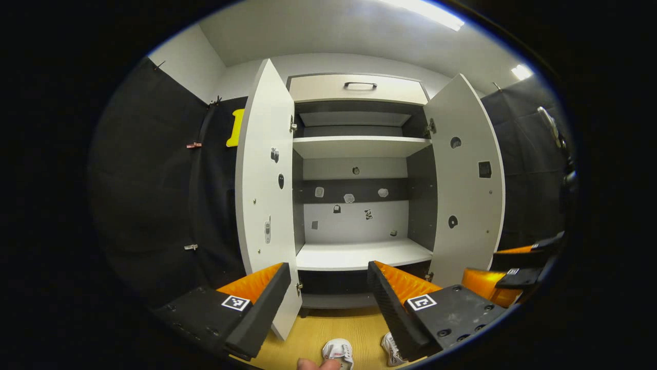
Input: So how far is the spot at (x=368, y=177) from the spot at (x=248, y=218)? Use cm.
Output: about 60.1cm
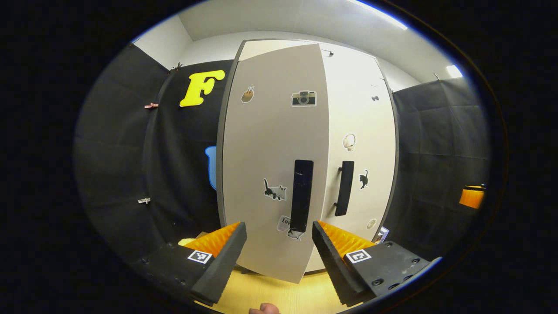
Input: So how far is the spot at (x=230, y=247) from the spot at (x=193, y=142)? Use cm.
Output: about 80.5cm
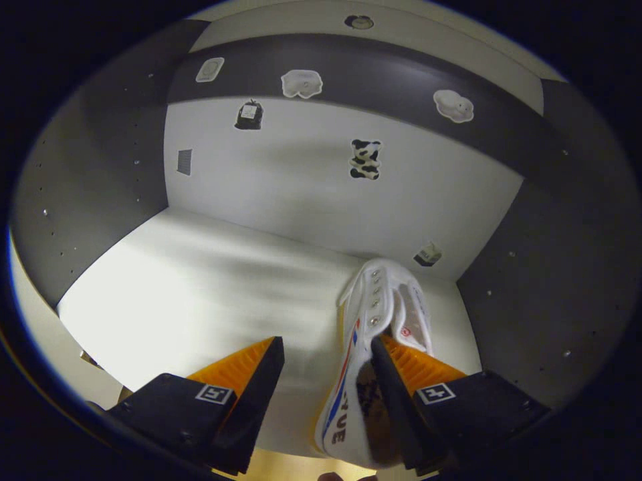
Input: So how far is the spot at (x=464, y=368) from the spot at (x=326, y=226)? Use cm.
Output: about 25.8cm
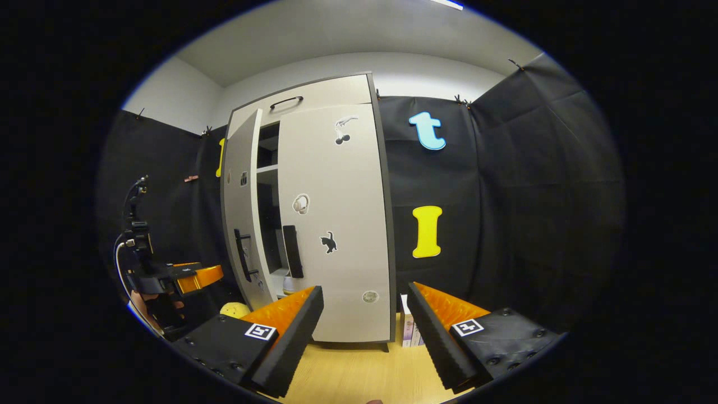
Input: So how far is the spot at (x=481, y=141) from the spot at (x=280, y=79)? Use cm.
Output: about 152.6cm
